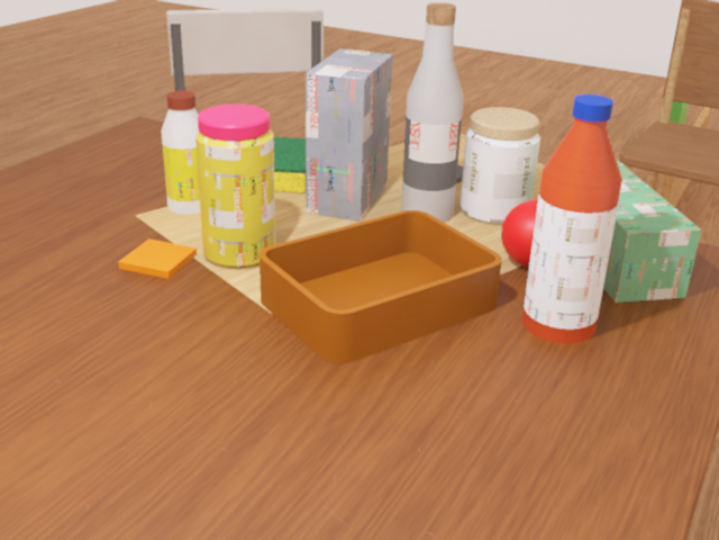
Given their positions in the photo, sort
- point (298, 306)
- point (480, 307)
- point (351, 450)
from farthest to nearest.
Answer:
point (480, 307)
point (298, 306)
point (351, 450)

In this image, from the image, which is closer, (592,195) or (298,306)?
(592,195)

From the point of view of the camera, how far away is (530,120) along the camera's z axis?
0.930 meters

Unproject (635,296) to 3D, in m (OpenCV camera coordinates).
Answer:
(0.261, 0.025, 0.815)

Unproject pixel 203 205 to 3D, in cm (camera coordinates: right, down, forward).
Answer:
(-15.0, -6.2, 83.3)

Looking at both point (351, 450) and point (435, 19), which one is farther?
point (435, 19)

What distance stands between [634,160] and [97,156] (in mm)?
1816

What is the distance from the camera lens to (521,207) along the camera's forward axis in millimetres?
853

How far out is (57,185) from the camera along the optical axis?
1.030m

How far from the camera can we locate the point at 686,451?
0.626 m

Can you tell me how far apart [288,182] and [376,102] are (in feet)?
0.493

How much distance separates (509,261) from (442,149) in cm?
14.1

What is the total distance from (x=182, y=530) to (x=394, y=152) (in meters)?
0.710

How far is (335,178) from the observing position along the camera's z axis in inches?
37.20

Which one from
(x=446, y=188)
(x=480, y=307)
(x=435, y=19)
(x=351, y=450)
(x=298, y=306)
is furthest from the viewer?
(x=446, y=188)

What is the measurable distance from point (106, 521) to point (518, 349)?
1.198 ft

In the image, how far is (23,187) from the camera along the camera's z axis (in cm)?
102.2

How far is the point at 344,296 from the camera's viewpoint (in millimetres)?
806

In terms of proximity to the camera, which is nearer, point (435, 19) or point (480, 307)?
point (480, 307)

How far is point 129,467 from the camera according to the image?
59.6cm

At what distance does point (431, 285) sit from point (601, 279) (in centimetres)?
14.4

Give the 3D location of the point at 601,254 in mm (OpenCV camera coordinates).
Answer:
(201, -13, 717)

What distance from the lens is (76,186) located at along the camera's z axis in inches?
40.50
